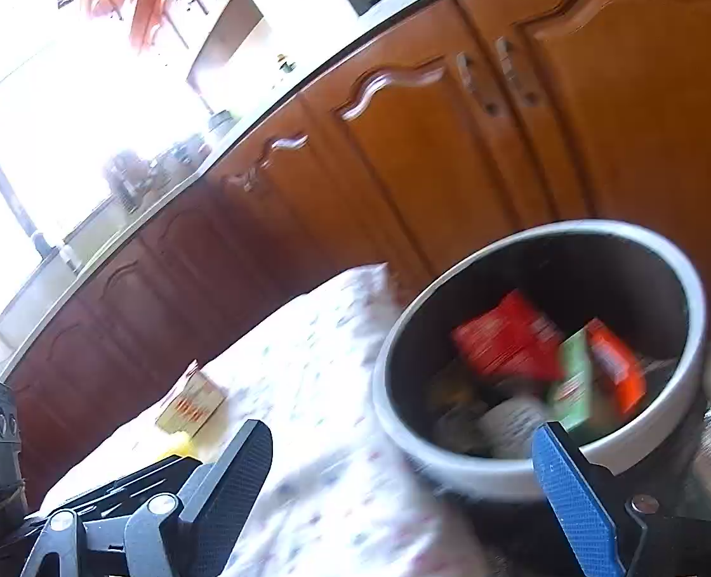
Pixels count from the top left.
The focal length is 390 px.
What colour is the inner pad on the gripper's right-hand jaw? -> Blue
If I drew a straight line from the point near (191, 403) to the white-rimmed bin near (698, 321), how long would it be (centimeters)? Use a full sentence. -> The actual distance between the point near (191, 403) and the white-rimmed bin near (698, 321) is close to 42.4 cm.
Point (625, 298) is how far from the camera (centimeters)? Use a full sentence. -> Looking through the camera, point (625, 298) is about 21.9 cm away.
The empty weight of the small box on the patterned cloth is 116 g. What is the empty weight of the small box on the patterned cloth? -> 116 g
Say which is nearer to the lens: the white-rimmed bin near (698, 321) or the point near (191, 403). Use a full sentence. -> The white-rimmed bin near (698, 321) and the point near (191, 403) differ in depth, and the closer of them is the white-rimmed bin.
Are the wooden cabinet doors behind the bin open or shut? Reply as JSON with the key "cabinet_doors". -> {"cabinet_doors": "shut"}
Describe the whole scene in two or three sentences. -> A gripper with two dark jaws reaches into a kitchen, seen at a tilt, with wooden cabinets running below a counter and bright light coming in at the upper left. In front of the cabinets is a round dark bin with a pale rim, holding some colourful packaging. Beside it is a pale patterned cloth surface with a small box on it.
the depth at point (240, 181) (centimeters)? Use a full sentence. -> Point (240, 181) sits 126.2 cm from the camera.
